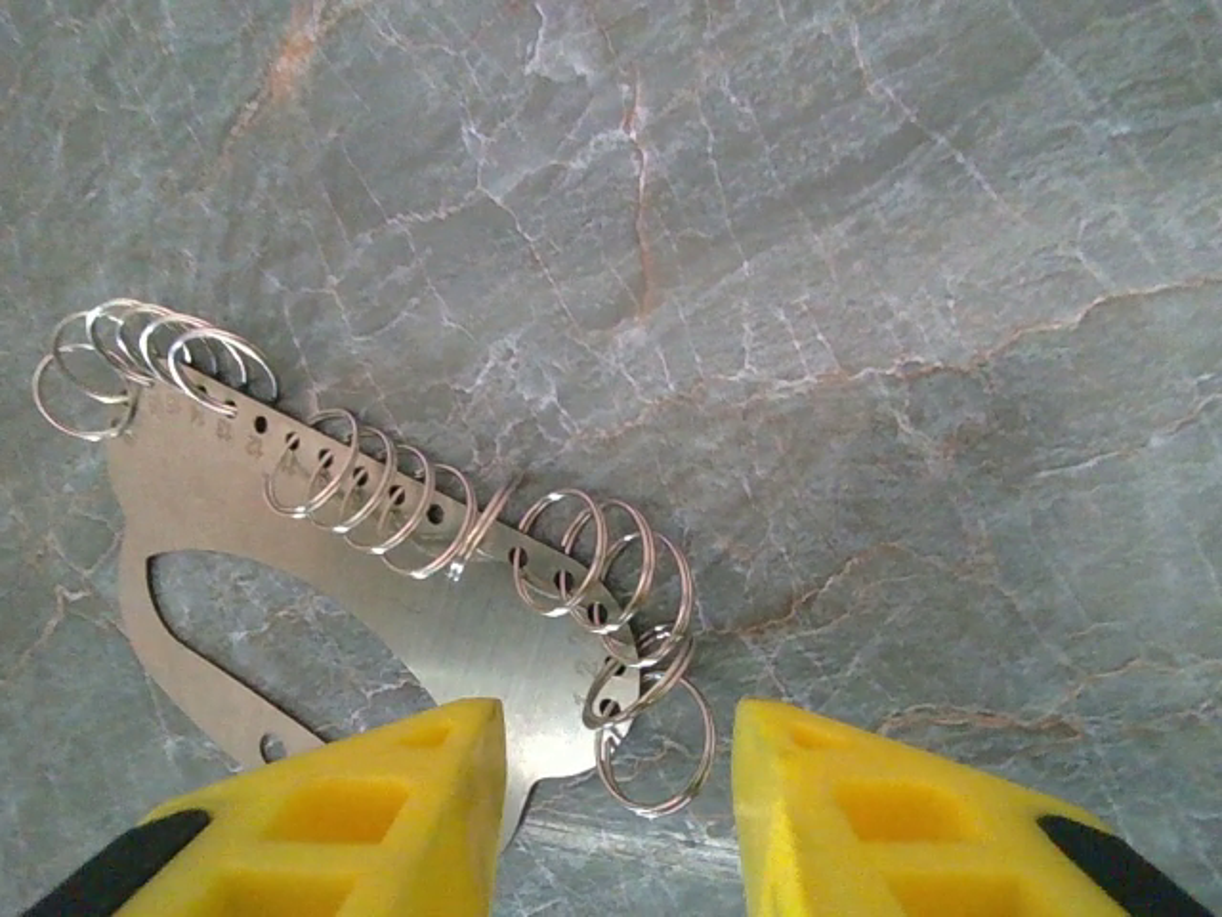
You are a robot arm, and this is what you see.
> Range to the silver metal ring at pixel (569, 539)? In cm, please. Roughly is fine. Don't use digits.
fourteen centimetres
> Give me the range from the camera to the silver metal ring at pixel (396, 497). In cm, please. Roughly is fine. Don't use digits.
fifteen centimetres
